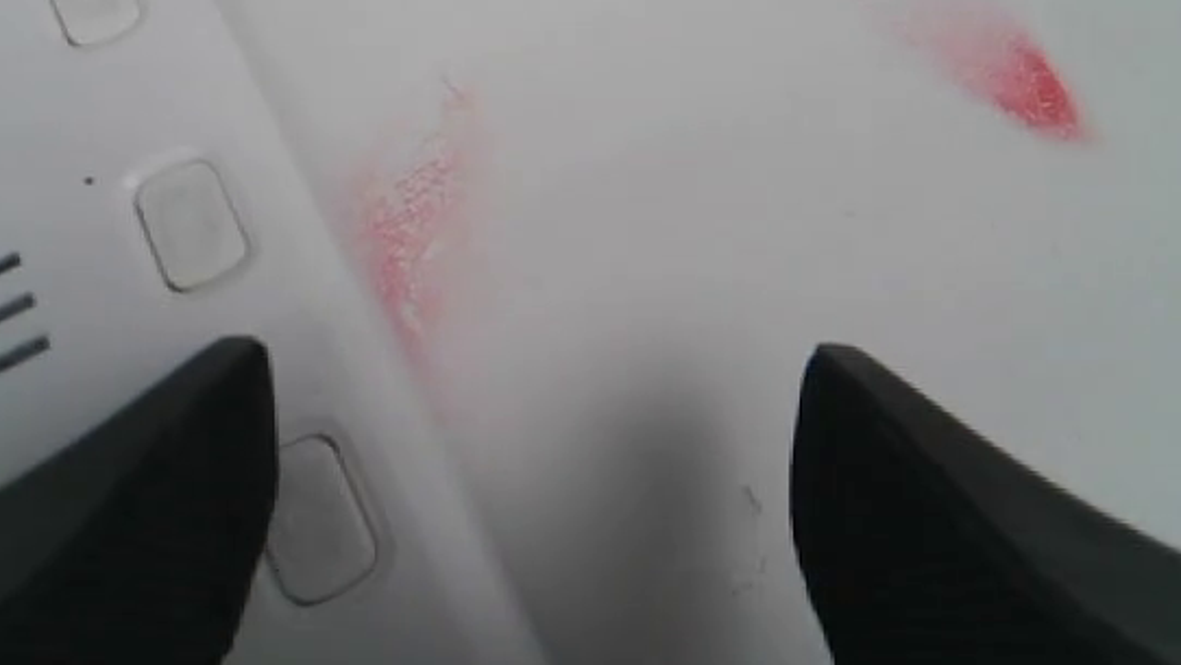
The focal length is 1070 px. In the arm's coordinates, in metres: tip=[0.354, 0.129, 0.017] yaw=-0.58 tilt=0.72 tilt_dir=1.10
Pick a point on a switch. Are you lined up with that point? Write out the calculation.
Switch: pixel (190, 225)
Where the gripper would land if it went straight down: (550, 502)
Error right in the picture ~ -0.047 m
Error up in the picture ~ 0.033 m
Picture right, in the arm's axes = (cos(yaw), sin(yaw)) = (cos(-0.58), sin(-0.58)) = (0.836, -0.548)
Picture up, in the arm's axes = (-sin(yaw), cos(yaw)) = (0.548, 0.836)
Move = error right * picture right + error up * picture up = -0.047 * (0.836, -0.548) + 0.033 * (0.548, 0.836) = (-0.021, 0.053) m
Target = tip + move = (0.354, 0.129) + (-0.021, 0.053) = (0.333, 0.182) m
Distance to move = sqrt((-0.021)**2 + 0.053**2) = 0.057 m
Lined up (within 0.02 m)? 0.057 >= 0.02, so no
